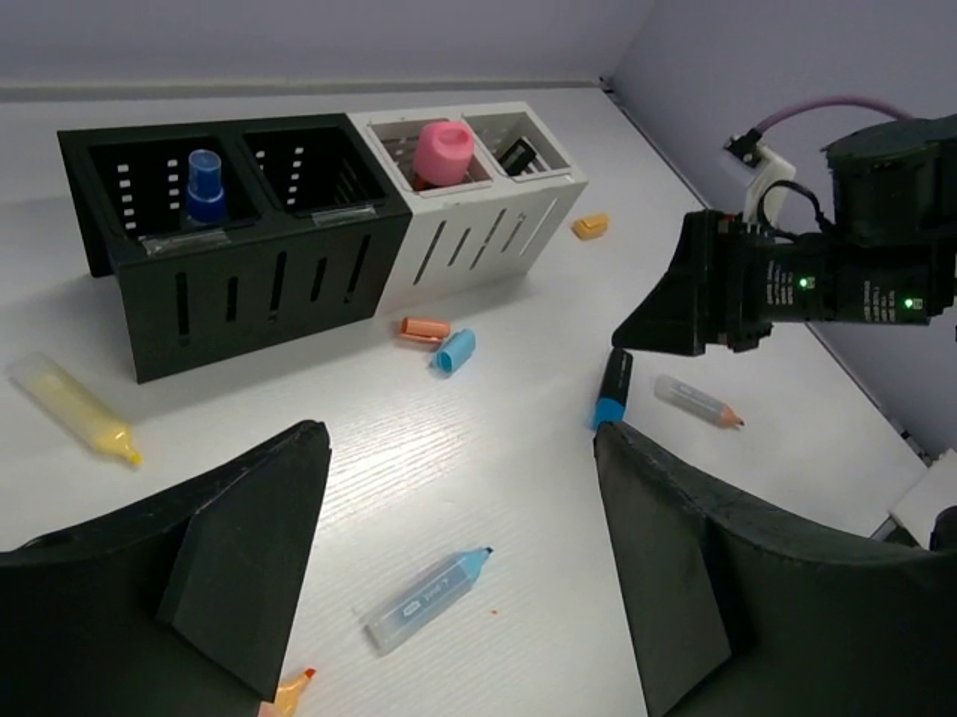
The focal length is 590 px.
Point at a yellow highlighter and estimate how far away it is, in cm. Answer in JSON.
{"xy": [75, 405], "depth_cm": 37.3}
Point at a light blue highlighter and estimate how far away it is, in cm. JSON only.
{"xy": [429, 599], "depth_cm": 38.7}
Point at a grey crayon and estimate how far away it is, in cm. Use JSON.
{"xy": [697, 401], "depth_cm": 58.4}
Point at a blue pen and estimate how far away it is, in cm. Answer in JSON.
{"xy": [204, 182], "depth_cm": 33.6}
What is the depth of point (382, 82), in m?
0.72
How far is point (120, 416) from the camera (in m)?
0.39
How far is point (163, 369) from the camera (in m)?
0.40
